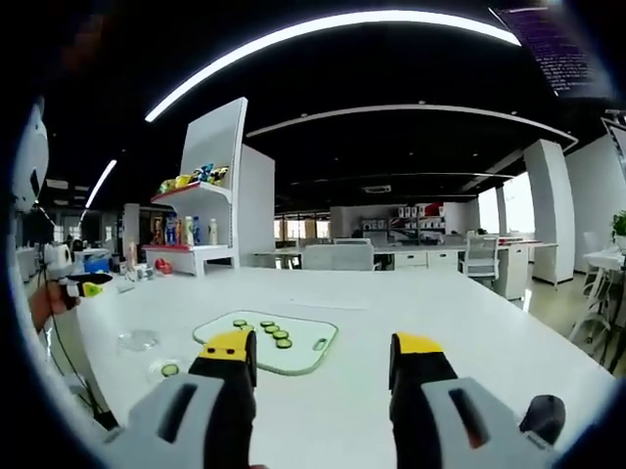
Q1. Camera distance of the board at pixel (318, 337)?
A1. 37.5 centimetres.

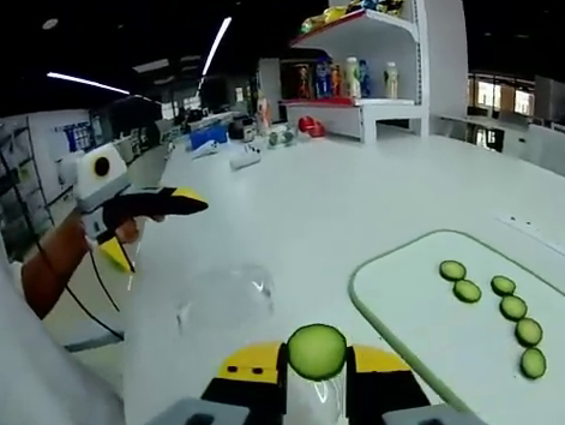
Q2. Camera distance of the spot at (497, 97)?
A2. 363.6 centimetres.

